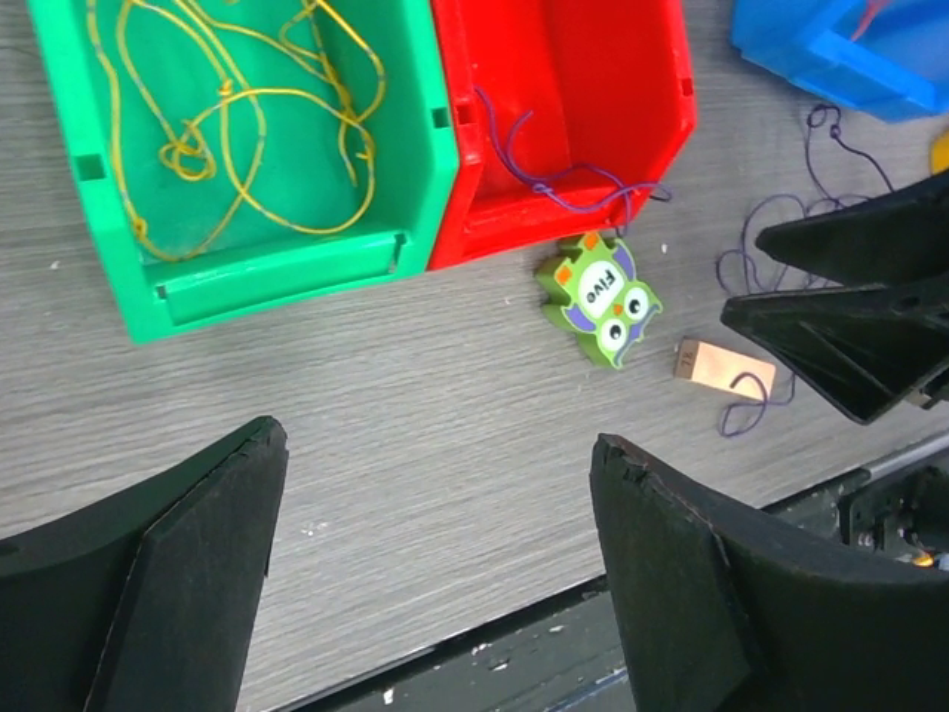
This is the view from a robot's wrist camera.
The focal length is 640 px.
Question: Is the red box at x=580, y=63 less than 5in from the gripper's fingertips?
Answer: No

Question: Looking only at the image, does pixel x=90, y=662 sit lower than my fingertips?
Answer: Yes

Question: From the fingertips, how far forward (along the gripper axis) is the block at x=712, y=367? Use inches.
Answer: About 6.5in

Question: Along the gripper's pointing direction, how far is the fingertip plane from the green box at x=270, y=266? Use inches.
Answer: About 3.8in

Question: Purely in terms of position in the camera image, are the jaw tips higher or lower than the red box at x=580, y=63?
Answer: Lower

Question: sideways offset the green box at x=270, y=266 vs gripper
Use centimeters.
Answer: Left 6.2cm

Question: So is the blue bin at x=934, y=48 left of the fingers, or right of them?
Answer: Right

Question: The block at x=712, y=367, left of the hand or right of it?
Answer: Right

